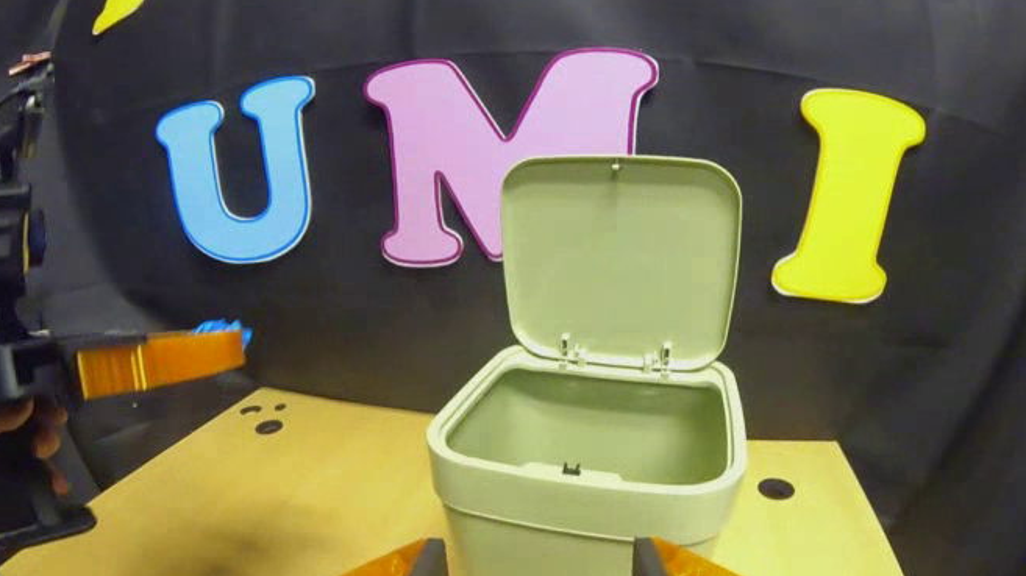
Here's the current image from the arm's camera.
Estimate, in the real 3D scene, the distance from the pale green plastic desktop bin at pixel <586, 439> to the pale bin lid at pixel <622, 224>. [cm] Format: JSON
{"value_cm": 24.6}

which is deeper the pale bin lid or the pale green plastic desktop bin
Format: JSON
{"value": "pale green plastic desktop bin"}

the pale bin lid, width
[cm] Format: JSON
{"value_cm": 19.0}

